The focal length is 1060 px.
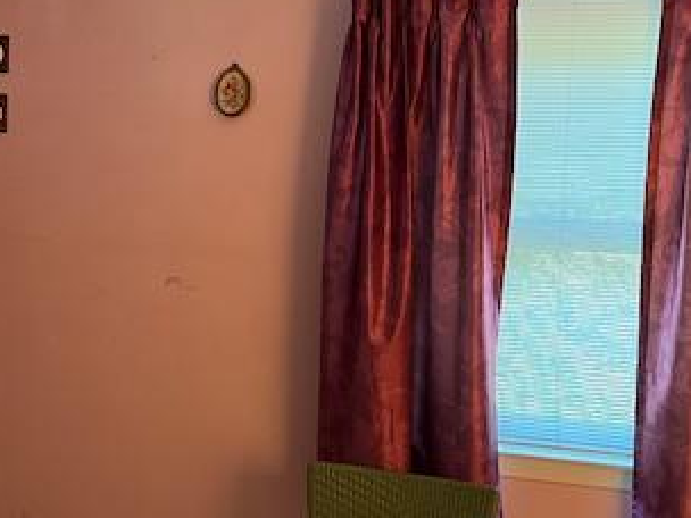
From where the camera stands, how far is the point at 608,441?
9.65 ft

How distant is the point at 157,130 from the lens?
306 centimetres

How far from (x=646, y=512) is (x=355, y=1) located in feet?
4.87

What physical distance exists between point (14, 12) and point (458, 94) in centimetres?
139

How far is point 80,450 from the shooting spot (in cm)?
321

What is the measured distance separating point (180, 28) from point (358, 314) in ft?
3.21

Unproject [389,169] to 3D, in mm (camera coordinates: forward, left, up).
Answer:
(2809, -113, 237)

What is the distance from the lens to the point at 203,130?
3037 mm

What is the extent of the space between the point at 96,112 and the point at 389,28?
93 centimetres

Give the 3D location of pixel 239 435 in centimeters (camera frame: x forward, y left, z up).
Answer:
(310, 31, -51)

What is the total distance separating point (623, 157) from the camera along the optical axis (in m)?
2.84

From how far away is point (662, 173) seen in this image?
2691mm

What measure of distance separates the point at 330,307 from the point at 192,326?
481 mm

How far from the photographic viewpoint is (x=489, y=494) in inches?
106

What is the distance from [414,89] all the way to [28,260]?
1304mm

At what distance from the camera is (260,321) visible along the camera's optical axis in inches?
120

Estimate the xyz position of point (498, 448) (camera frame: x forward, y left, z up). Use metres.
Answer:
(2.94, -0.40, -0.50)

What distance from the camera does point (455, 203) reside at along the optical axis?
2.78 metres
